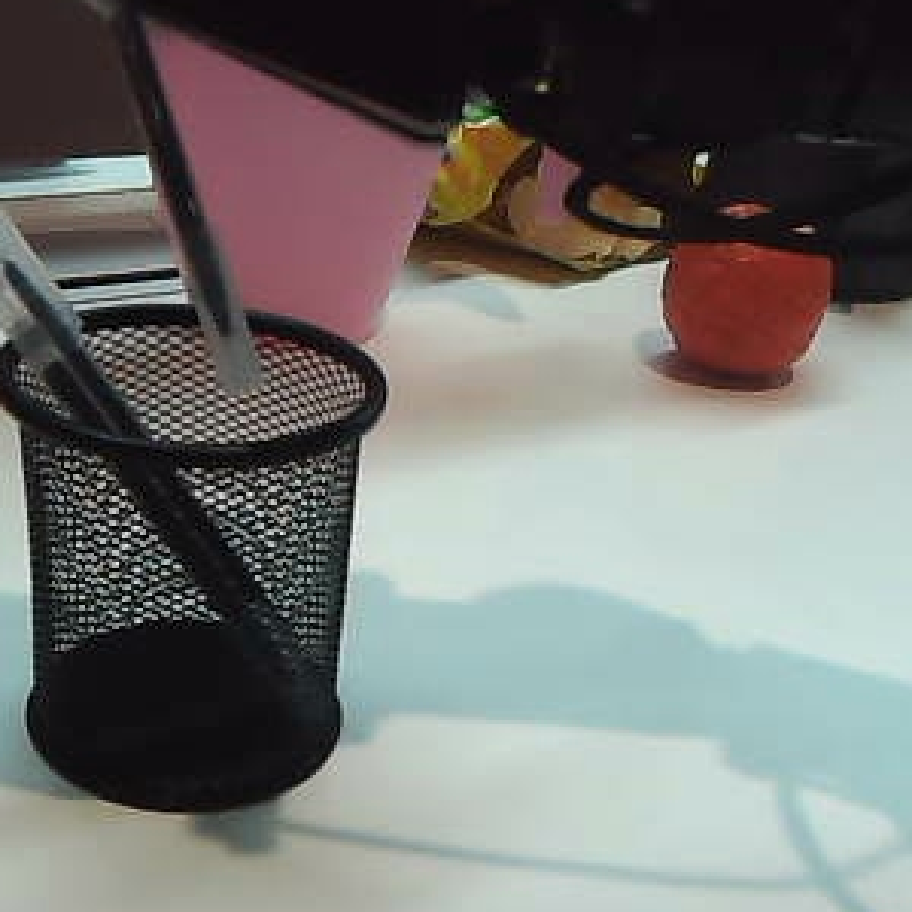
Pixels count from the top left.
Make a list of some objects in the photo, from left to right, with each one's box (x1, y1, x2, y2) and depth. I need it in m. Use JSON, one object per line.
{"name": "pink cup", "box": [149, 24, 441, 340], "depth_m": 0.555}
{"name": "red ball", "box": [663, 243, 833, 380], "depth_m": 0.582}

